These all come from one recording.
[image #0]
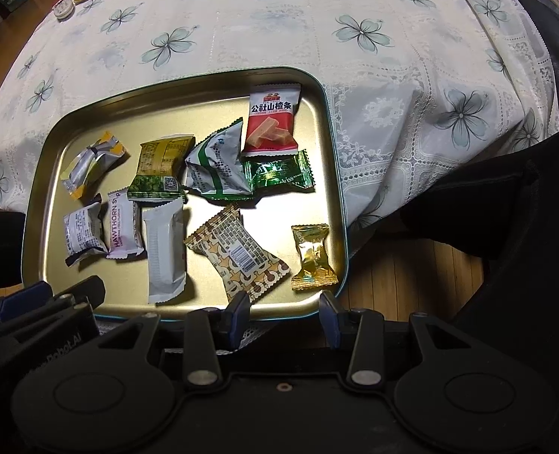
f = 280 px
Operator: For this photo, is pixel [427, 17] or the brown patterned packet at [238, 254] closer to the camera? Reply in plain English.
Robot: The brown patterned packet at [238, 254] is the nearer one.
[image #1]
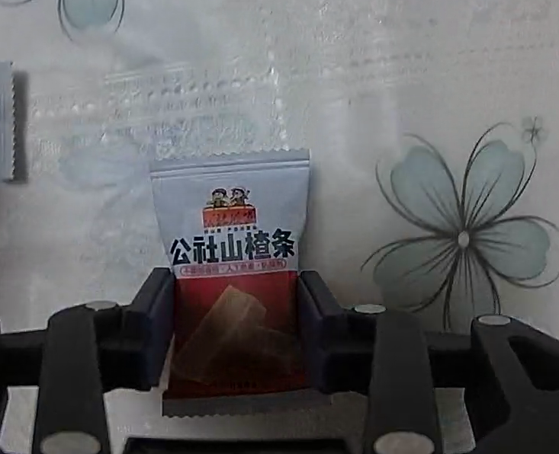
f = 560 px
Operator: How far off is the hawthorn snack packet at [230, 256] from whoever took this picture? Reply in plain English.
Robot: Looks like 14.5 centimeters.
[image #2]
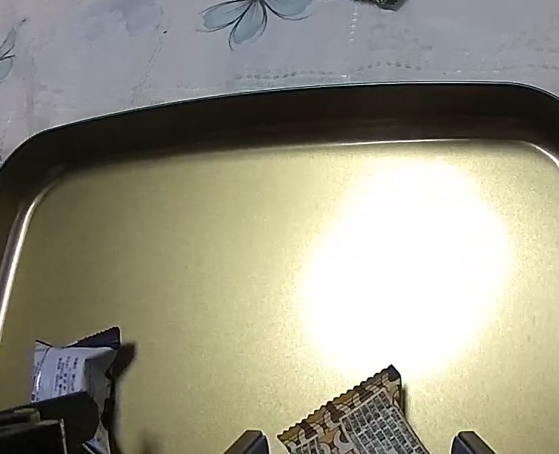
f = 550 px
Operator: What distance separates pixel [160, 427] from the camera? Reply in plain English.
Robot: Somewhere near 22.7 centimeters.
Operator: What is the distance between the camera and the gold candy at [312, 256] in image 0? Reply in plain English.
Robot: That's 20.6 centimeters.
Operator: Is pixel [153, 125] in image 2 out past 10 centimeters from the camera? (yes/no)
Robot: yes
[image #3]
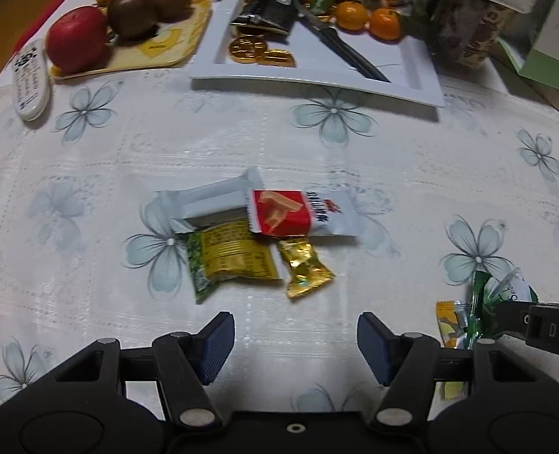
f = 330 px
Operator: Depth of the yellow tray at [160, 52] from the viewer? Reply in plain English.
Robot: Its depth is about 31.8 centimeters.
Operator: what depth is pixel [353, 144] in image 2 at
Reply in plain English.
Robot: That's 25.1 centimeters.
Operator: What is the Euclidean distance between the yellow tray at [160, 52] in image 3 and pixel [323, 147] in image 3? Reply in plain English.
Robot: Around 21.7 centimeters.
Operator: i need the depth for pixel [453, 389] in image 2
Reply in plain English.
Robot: About 19.5 centimeters from the camera.
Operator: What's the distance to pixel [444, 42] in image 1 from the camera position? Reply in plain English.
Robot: Approximately 19.4 centimeters.
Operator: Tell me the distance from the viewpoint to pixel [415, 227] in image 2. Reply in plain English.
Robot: 22.6 centimeters from the camera.
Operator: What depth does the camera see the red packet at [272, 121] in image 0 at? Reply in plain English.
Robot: 22.8 centimeters.
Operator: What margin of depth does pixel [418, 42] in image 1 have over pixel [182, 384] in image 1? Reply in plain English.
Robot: Around 5.0 centimeters, I think.
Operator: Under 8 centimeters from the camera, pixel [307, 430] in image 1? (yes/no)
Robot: no
